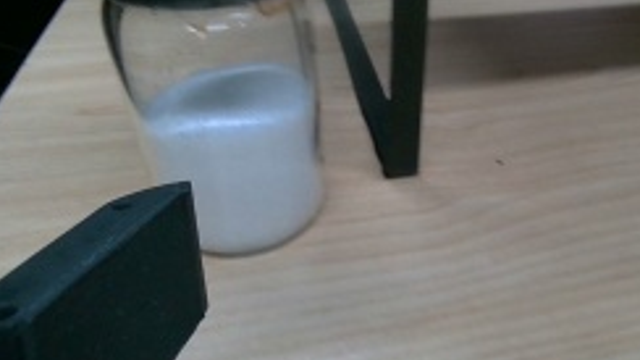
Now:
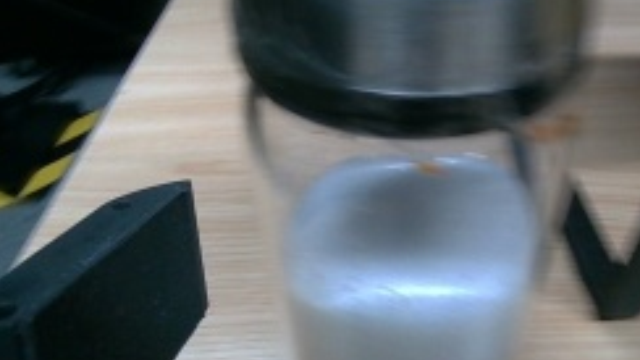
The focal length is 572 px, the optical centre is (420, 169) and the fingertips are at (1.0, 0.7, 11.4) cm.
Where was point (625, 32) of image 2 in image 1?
[457, 0]
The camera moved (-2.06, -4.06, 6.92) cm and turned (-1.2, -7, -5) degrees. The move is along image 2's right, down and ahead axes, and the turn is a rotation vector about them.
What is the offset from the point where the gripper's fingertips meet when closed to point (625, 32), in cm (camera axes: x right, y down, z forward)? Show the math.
Match in image 1: (457, 0)
Lens distortion: small
Without the rotation = (457, 0) rotated by (1.2, 7, 5) degrees = (544, -9)
Disparity in x = 544 − 625 = -81 px
Pixels from centre = 544 − 420 = 124 px
Depth = (focal length × move right − pixels from centre × move ahead) ÷ disparity = (572 × (-2.06) − 124 × 6.92) ÷ (-81) = (-1178.32 − 858.08) ÷ (-81) = -2036.4 ÷ (-81) = 25.1 cm
Right of the camera = (x − centre x) × depth ÷ focal length = (625 − 420) × 25.1 ÷ 572 = 9.0 cm
Down from the camera = (y − centre y) × depth ÷ focal length = (32 − 169) × 25.1 ÷ 572 = -6.0 cm
Offset = (right, down, depth) − fingertips = (9.0, -6.0, 25.1) − (1.0, 0.7, 11.4) = (8.0, -6.7, 13.7) cm
If I closed now, would that point be between the fingertips? no
